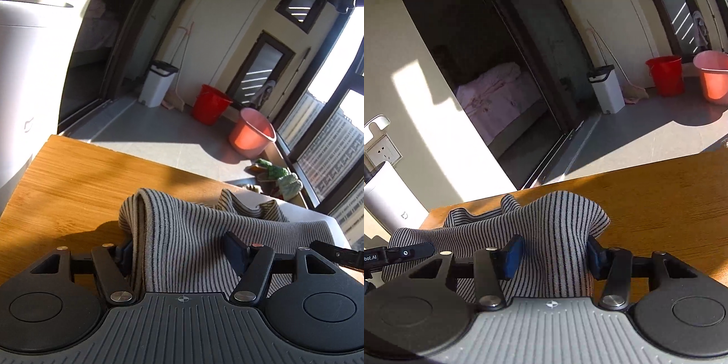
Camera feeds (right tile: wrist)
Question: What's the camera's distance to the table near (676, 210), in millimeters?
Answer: Close to 151mm.

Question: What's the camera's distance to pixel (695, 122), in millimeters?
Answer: Close to 1039mm.

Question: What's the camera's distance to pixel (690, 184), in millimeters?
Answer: Close to 161mm.

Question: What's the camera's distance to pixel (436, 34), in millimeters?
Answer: Close to 1116mm.

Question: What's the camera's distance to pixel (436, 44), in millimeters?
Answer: Close to 1151mm.

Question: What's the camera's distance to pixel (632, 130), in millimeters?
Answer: Close to 1299mm.

